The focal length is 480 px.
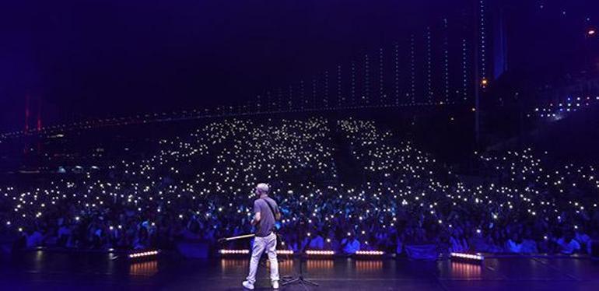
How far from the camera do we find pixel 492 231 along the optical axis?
1181cm

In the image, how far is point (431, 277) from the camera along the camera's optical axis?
25.8ft

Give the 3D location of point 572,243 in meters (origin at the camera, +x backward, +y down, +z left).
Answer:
(-10.56, 2.15, -5.96)

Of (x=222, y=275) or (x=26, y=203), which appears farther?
(x=26, y=203)

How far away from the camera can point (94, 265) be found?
8.60 meters

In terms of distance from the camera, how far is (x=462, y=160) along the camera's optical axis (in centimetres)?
2872

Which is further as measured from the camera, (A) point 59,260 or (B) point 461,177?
(B) point 461,177

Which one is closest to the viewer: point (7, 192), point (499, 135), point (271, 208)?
point (271, 208)

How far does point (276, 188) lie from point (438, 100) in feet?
113

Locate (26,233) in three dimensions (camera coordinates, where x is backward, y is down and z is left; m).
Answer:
(-11.20, 2.05, 6.32)

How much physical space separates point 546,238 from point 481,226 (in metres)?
1.62

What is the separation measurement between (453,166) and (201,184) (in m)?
13.6

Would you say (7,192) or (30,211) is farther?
(7,192)

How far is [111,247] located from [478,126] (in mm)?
26100

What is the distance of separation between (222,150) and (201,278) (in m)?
21.2

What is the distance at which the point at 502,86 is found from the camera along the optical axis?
44688 mm

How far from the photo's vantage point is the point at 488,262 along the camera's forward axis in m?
8.87

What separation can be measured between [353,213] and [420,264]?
4730 mm

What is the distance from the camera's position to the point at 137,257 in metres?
8.98

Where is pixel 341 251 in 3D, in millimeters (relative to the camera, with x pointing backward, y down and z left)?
(-9961, 2190, -874)

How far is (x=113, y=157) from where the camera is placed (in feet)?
105

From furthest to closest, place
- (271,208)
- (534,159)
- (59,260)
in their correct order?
(534,159), (59,260), (271,208)

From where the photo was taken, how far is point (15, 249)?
9.66 metres
